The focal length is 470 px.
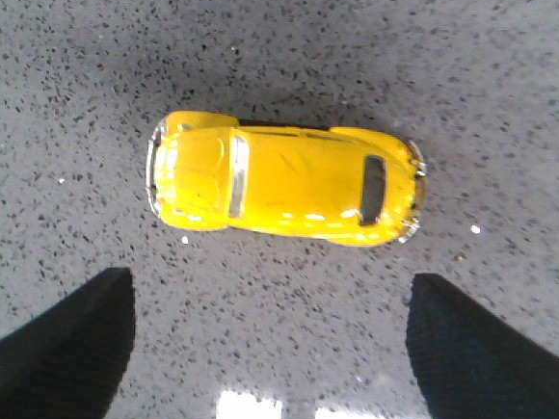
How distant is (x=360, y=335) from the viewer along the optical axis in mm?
211

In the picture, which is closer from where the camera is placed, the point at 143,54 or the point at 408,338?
the point at 408,338

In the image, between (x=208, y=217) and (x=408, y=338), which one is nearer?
(x=408, y=338)

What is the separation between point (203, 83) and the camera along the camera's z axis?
0.674 feet

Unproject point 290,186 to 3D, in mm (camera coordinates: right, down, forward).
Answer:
(4, -8, 169)

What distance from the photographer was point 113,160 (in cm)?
21.0

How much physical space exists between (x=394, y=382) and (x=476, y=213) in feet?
0.268

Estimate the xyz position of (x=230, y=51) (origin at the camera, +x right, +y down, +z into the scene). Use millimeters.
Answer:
(-21, -69, 204)

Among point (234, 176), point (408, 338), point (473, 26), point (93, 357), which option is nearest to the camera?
point (93, 357)

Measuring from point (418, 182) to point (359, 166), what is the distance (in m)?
0.032

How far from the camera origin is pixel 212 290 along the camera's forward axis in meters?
0.213

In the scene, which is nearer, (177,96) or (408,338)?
(408,338)

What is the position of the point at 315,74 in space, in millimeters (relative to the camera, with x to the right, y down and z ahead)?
(16, -58, 203)

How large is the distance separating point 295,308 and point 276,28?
0.122 m

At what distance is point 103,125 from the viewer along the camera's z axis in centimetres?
20.8

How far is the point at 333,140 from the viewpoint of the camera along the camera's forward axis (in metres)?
0.177

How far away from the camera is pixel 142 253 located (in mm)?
212

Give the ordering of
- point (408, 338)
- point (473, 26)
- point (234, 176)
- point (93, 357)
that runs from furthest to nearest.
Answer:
point (473, 26), point (234, 176), point (408, 338), point (93, 357)

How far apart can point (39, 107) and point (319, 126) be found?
12.4 cm

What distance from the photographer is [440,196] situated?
0.205 meters

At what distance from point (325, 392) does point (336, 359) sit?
15mm

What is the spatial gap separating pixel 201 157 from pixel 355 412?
0.130 metres

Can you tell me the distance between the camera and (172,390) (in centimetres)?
21.7
